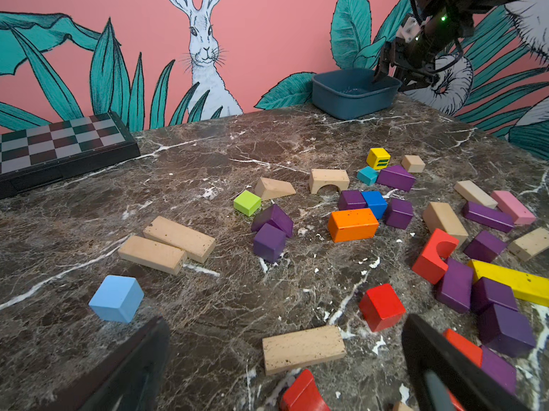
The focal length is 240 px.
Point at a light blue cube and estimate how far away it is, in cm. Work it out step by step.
Pixel: (115, 302)
Edges: (99, 286), (136, 310)
Apparent size = √((136 − 99)² + (310 − 286)²) = 44 px
Real size ≈ 4.0 cm
Depth = focal length × real size ÷ apparent size = 240 × 4.0 ÷ 44 = 21.8 cm
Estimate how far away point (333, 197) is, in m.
0.394
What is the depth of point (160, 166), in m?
0.417
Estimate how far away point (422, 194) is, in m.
0.416
